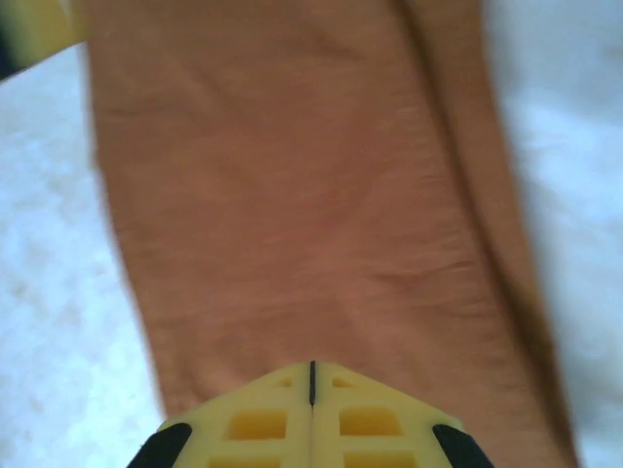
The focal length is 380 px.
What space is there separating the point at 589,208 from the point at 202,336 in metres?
0.242

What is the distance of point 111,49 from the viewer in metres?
0.292

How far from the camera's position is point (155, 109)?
11.00 inches

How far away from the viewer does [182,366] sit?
0.271 meters

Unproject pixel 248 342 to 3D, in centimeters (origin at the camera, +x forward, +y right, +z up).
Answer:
(25.4, -4.2, -6.9)

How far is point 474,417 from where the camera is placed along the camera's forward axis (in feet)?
0.652

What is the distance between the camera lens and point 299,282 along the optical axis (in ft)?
0.792

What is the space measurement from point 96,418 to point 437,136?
360mm

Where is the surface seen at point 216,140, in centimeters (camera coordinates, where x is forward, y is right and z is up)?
(26.1, -6.5, 6.6)

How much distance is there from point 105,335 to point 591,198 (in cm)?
35.8

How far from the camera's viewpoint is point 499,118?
0.195 m

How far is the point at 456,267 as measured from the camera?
0.202m

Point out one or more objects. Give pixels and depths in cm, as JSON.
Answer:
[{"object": "long pants", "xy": [293, 194], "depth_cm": 24.3}]

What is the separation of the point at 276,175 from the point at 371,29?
0.331 feet

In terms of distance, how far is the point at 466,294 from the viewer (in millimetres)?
200

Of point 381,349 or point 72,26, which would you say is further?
point 72,26

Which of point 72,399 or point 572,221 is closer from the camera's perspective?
point 572,221

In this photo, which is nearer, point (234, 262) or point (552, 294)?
point (552, 294)
